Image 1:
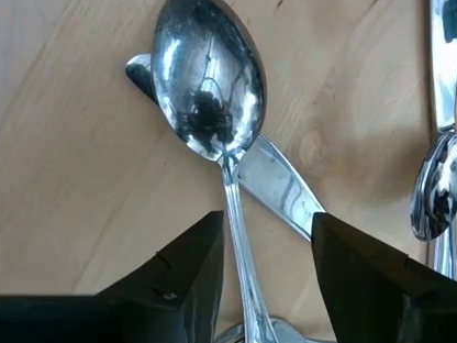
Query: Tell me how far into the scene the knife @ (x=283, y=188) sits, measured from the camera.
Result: Estimated at 14.9 centimeters.
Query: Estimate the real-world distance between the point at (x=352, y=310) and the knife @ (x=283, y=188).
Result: Approximately 7.7 centimeters.
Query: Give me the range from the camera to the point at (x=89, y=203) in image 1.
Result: The point at (x=89, y=203) in image 1 sits about 12.5 centimeters away.
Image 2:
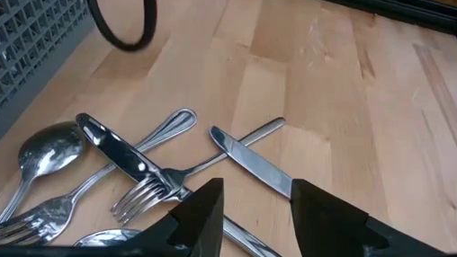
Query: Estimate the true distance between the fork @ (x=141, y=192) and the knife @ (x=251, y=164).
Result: Somewhere around 8.9 centimeters.
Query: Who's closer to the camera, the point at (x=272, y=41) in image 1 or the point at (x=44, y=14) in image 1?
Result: Pretty sure it's the point at (x=44, y=14) in image 1.
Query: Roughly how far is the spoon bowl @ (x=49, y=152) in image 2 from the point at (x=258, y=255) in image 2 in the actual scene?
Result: Around 16.3 centimeters, point to point.
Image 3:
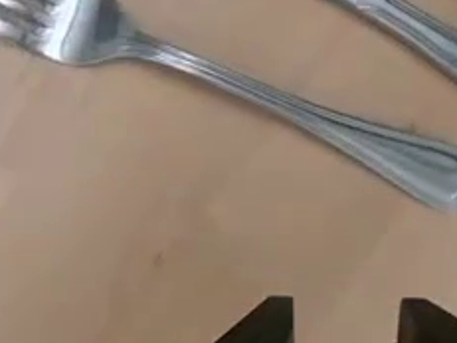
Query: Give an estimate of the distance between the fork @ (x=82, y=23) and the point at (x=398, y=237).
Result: Just about 12.1 centimeters.
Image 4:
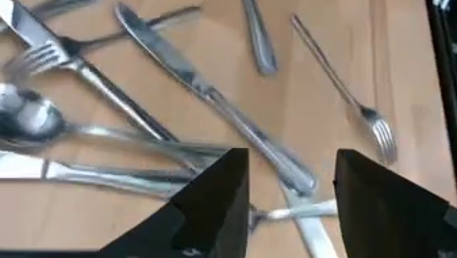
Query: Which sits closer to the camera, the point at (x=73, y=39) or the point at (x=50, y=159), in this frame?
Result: The point at (x=50, y=159) is in front.
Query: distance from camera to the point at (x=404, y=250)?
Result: Maybe 6.8 centimeters.
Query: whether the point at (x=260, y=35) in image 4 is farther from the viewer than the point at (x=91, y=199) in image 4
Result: yep
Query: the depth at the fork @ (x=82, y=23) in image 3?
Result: About 19.9 centimeters from the camera.
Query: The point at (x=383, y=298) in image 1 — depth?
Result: Looks like 6.3 centimeters.
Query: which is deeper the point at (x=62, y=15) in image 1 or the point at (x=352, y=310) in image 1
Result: The point at (x=62, y=15) in image 1 is deeper.
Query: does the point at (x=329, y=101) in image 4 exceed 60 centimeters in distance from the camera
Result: nope
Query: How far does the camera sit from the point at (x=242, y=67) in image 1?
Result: Somewhere near 11.4 centimeters.
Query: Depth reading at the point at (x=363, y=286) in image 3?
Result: 20.7 centimeters or so.
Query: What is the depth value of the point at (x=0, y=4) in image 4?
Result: The camera is 30.1 centimeters from the point at (x=0, y=4) in image 4.
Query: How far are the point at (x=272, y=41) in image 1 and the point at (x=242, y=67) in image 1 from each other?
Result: About 3.0 centimeters.
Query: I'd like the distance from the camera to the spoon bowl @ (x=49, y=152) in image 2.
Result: Somewhere near 20.4 centimeters.
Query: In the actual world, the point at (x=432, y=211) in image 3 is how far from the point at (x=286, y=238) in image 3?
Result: ~5.1 centimeters
